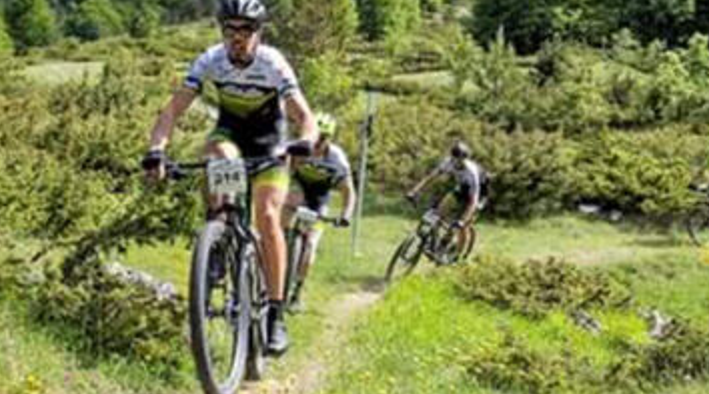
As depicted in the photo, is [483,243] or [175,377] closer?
[175,377]

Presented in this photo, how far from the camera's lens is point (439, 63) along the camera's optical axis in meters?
68.9

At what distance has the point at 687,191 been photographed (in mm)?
28552

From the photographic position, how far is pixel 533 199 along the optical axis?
2908 cm

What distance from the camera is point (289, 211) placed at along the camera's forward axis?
11.8 metres

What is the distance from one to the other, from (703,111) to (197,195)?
34.7 meters

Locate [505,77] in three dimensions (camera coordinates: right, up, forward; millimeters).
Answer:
(6646, 5425, 43543)

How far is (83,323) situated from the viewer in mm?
9161

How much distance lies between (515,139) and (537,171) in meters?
2.66

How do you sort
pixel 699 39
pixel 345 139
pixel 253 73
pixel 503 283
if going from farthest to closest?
pixel 699 39 > pixel 345 139 > pixel 503 283 > pixel 253 73

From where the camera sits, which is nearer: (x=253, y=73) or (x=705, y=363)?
(x=253, y=73)

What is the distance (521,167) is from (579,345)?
11.8 meters

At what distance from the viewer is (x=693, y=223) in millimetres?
26542

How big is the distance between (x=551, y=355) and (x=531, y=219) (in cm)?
1274

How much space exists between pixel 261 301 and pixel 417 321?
26.7ft

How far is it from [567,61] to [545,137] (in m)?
15.0

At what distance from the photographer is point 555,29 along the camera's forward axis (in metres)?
73.7

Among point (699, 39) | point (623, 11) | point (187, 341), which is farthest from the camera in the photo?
point (623, 11)

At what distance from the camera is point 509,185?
1140 inches

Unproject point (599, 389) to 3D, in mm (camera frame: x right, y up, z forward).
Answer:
(2931, -2320, 12262)

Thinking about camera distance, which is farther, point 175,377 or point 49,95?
point 49,95

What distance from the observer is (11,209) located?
16.9 metres

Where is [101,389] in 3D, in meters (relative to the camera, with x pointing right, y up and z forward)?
(-2.22, -1.69, 8.21)
